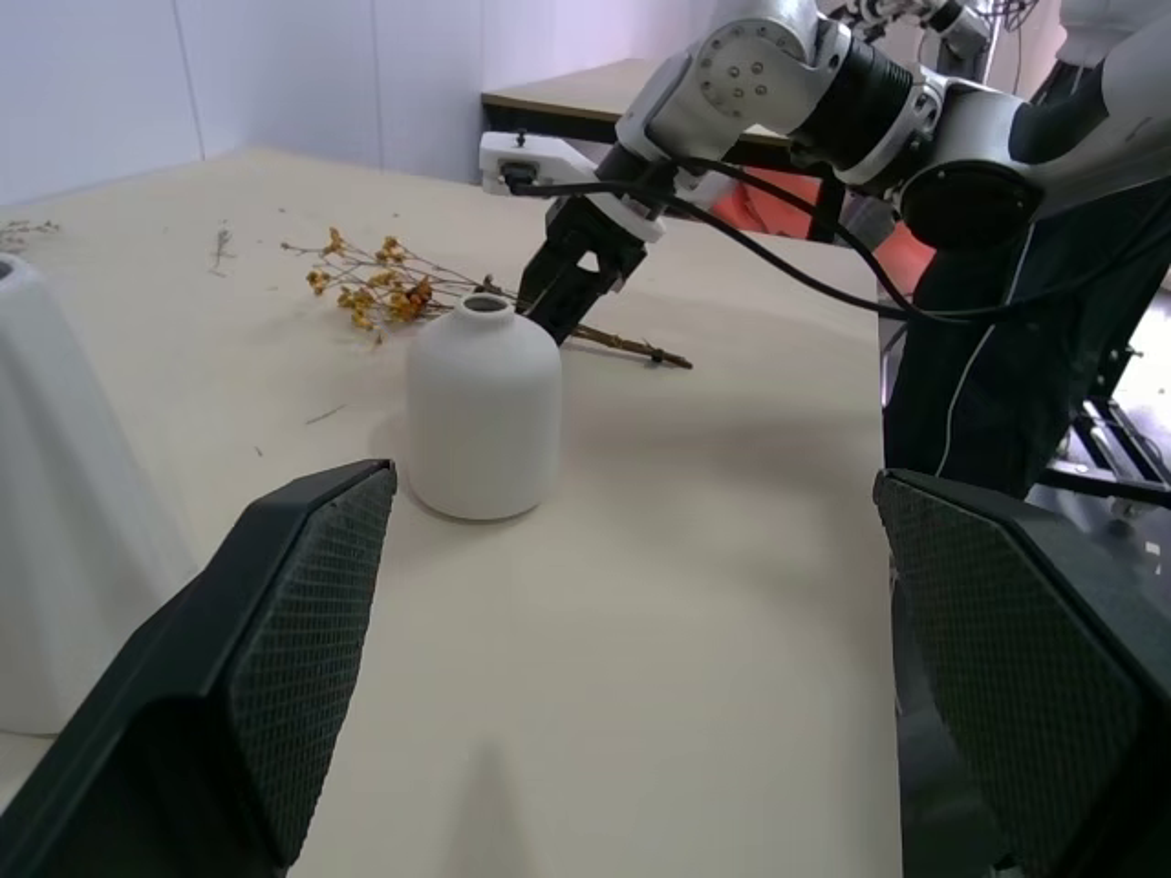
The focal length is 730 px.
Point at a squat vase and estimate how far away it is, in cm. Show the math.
Position in the image: (480, 408)
Opposite edges: (483, 293), (483, 520)
Size in the image = 520 − 293 = 227 px
Real size ≈ 10.2 cm
Depth = focal length × real size ÷ size in the image = 730 × 10.2 ÷ 227 = 32.8 cm
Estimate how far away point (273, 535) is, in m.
0.072
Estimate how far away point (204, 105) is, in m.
0.813
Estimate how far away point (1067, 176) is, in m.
0.337
